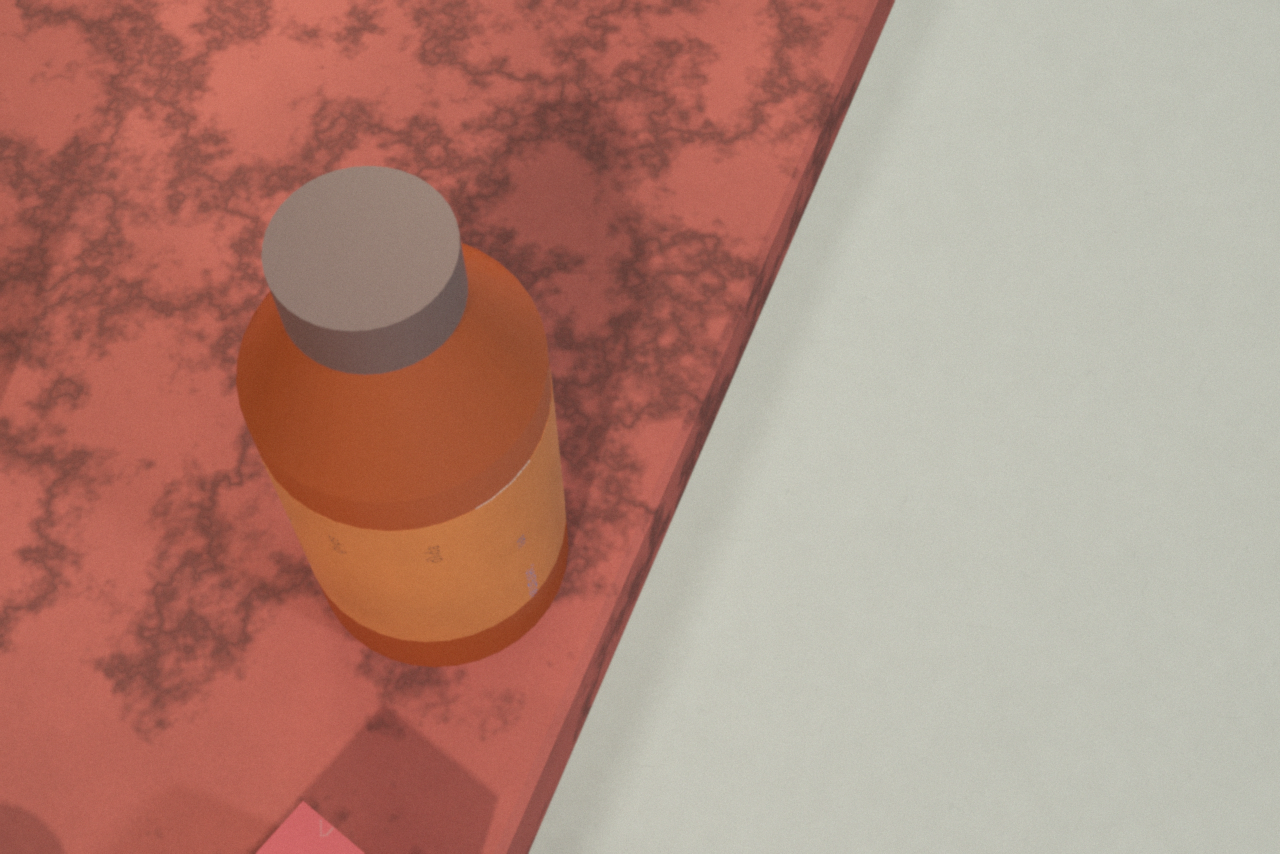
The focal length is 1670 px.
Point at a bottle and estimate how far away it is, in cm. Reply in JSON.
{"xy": [406, 419], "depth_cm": 26.4}
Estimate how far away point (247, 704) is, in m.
0.338
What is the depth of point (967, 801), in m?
1.162
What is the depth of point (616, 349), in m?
0.376
